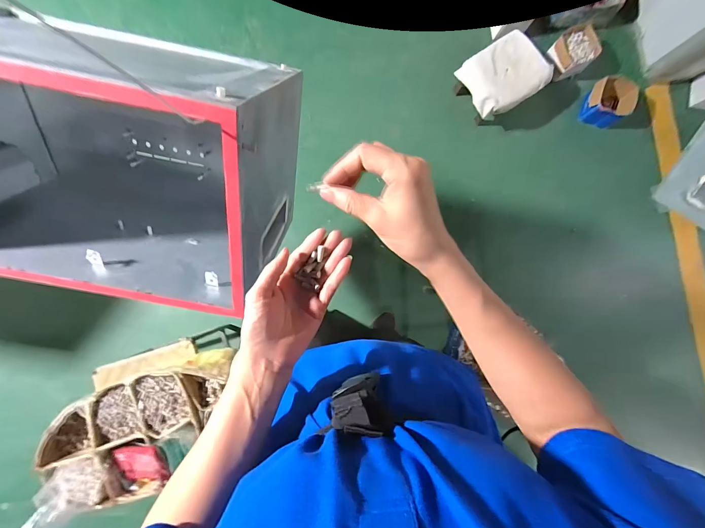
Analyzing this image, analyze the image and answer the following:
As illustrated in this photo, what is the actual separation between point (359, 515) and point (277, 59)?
1.592 meters

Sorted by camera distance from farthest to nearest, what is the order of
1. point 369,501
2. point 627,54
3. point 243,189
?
point 627,54 > point 243,189 > point 369,501

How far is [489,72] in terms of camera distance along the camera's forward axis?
3.839 ft

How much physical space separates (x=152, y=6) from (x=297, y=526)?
6.322ft

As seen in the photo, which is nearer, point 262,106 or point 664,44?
point 262,106

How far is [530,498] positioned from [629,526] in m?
0.068

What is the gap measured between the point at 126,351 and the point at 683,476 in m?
1.712

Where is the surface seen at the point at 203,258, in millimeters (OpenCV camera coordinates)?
(-282, -11, 602)

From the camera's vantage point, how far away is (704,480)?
0.238 metres

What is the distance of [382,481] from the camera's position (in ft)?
0.670

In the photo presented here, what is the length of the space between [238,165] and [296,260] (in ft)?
0.395

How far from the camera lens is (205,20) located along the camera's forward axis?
4.390ft

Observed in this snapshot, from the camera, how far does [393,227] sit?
25.8cm

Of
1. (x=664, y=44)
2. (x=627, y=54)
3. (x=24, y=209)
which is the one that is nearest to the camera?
(x=24, y=209)

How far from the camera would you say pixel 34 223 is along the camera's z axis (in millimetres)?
615

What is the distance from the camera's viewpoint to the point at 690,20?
46.54 inches

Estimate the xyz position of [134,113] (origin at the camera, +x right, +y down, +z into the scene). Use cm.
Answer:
(-42.4, -29.4, 61.9)

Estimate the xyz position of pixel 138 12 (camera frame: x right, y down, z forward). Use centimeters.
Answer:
(-93.1, -109.2, 138.3)

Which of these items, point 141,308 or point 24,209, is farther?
point 141,308

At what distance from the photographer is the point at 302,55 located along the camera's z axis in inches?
54.50

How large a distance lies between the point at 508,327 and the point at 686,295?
1.676 m

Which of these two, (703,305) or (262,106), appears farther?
(703,305)

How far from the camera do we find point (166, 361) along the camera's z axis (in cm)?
90.4
